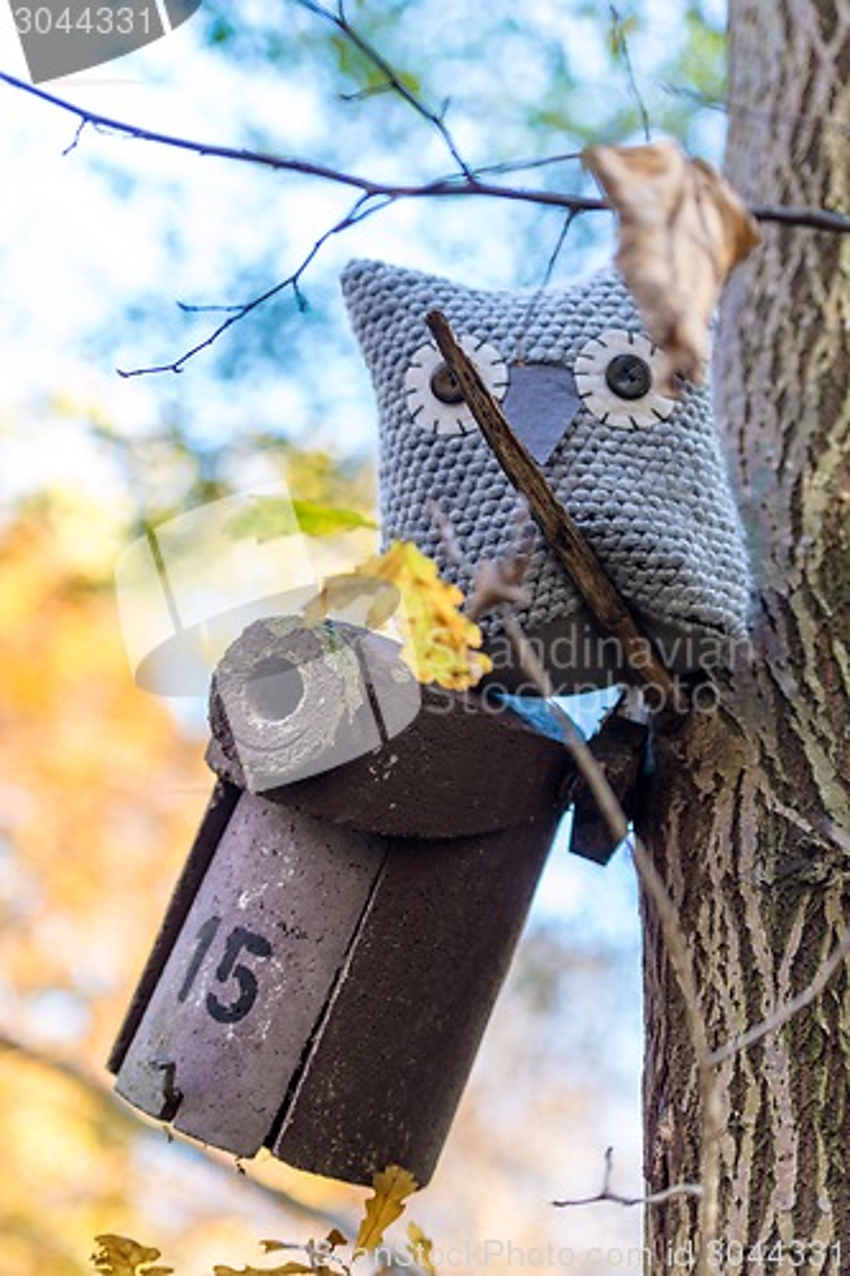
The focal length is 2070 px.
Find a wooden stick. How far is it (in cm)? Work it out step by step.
Location: (555, 516)
Endpoints: (427, 317), (672, 705)
Size in pixels = √((672 - 427)² + (705 - 317)²) = 459 px
Actual size ≈ 24.0 cm
Distance from the camera = focal length · actual size / size in pixels = 2070 · 24.0 / 459 = 108.2 cm
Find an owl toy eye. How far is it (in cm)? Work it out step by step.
Location: (621, 381)
Endpoints: (596, 338), (649, 424)
Size in pixels = √((649 - 596)² + (424 - 338)²) = 101 px
Actual size ≈ 5.5 cm
Distance from the camera = focal length · actual size / size in pixels = 2070 · 5.5 / 101 = 112.7 cm
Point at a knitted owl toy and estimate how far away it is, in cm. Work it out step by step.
Location: (578, 450)
Endpoints: (368, 261), (731, 649)
Size in pixels = √((731 - 368)² + (649 - 261)²) = 531 px
Actual size ≈ 28.9 cm
Distance from the camera = focal length · actual size / size in pixels = 2070 · 28.9 / 531 = 112.7 cm
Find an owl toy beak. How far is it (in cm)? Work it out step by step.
Location: (542, 407)
Endpoints: (539, 363), (542, 463)
Size in pixels = √((542 - 539)² + (463 - 363)²) = 100 px
Actual size ≈ 5.4 cm
Distance from the camera = focal length · actual size / size in pixels = 2070 · 5.4 / 100 = 111.8 cm
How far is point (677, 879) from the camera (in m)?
1.154
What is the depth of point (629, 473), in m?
1.109
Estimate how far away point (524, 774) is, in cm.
115.7
